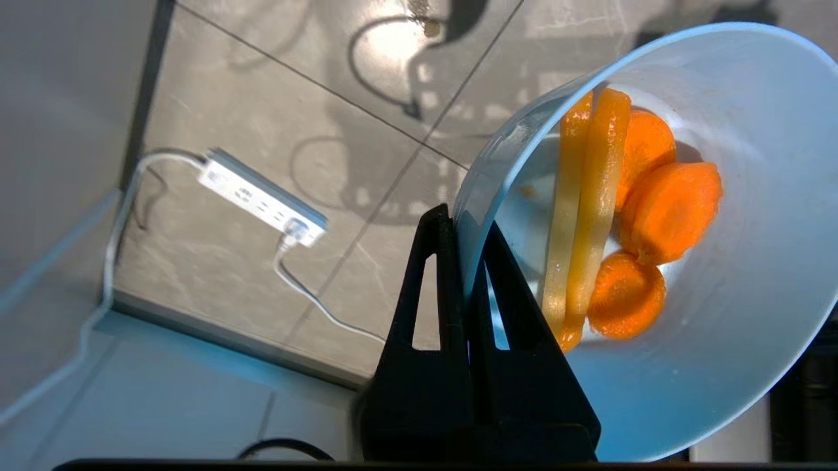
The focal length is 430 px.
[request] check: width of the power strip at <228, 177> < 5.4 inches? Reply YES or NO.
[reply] YES.
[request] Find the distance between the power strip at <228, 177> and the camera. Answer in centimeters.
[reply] That's 66.5 centimeters.
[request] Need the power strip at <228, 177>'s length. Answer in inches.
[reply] Somewhere around 8.2 inches.
